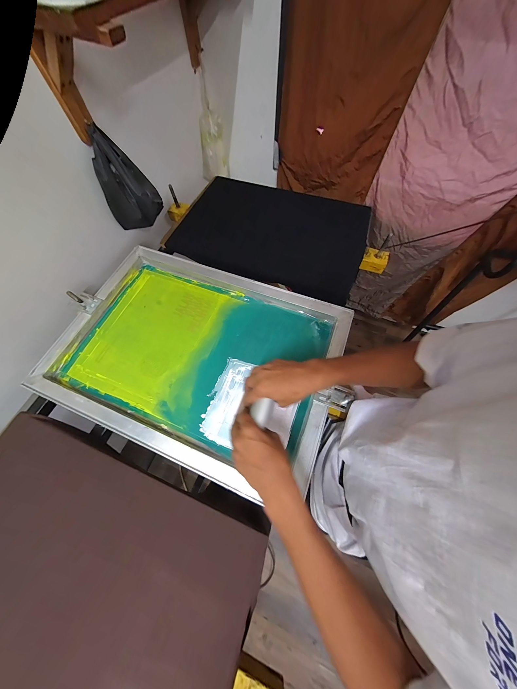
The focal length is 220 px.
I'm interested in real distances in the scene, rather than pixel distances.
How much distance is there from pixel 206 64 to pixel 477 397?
1213mm

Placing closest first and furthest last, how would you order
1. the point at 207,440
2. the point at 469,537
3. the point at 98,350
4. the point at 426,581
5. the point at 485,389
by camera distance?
1. the point at 469,537
2. the point at 426,581
3. the point at 485,389
4. the point at 207,440
5. the point at 98,350

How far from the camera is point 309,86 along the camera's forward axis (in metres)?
0.704

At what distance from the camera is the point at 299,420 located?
0.473m

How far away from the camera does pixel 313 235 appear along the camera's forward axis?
0.811 metres

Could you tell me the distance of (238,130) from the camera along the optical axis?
0.897 m

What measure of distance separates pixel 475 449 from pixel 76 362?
74.0 cm

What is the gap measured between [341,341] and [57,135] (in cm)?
92.1

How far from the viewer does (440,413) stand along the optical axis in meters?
0.264

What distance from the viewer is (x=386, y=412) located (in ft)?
1.246

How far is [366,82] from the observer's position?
2.114ft

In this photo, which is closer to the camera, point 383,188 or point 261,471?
point 261,471

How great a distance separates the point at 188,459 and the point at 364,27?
3.493ft

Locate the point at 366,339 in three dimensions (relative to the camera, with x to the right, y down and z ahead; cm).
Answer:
(73.0, -3.2, 146.7)

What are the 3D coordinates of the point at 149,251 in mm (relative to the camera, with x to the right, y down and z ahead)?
(-328, -280, 652)

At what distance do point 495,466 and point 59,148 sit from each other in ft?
3.503

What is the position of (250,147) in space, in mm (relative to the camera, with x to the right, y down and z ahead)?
(-33, -853, 937)

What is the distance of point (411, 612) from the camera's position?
0.201m

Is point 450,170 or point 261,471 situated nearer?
point 261,471

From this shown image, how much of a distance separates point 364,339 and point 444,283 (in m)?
0.541

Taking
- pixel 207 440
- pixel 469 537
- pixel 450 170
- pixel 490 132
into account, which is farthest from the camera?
pixel 450 170

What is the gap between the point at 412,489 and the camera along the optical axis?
0.760ft

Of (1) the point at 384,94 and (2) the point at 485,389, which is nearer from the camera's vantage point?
(2) the point at 485,389
